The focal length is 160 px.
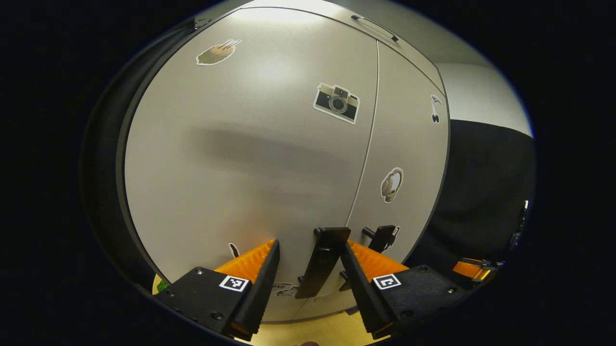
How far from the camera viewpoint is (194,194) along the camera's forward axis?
0.10 meters

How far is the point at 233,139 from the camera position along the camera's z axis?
0.337ft

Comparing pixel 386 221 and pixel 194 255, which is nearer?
pixel 194 255

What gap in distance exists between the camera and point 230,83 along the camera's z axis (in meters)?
0.09

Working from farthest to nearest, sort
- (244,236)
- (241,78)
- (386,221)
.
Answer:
(386,221), (244,236), (241,78)

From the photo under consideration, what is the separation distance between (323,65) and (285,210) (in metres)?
0.16

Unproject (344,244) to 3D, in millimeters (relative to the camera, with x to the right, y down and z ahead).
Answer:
(35, 74, 130)

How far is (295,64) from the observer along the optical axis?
0.10 m

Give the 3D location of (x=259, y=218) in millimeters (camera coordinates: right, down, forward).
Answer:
(-42, 43, 124)

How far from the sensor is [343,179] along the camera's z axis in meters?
0.14

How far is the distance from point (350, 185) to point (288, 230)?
78 mm

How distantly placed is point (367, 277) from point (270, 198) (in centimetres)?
10.1

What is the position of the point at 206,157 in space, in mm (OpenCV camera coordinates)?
(-77, -15, 98)

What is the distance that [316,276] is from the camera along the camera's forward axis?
13.3 cm

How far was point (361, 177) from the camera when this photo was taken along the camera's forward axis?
5.99 inches

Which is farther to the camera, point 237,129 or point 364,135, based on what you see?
point 364,135

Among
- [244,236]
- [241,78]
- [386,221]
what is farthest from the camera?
[386,221]

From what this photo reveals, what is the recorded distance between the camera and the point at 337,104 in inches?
4.92

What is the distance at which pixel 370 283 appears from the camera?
6.3cm

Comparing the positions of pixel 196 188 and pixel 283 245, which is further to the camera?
pixel 283 245

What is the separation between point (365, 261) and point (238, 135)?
0.481ft

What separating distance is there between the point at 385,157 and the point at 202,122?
7.20 inches

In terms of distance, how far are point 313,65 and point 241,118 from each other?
0.09 meters
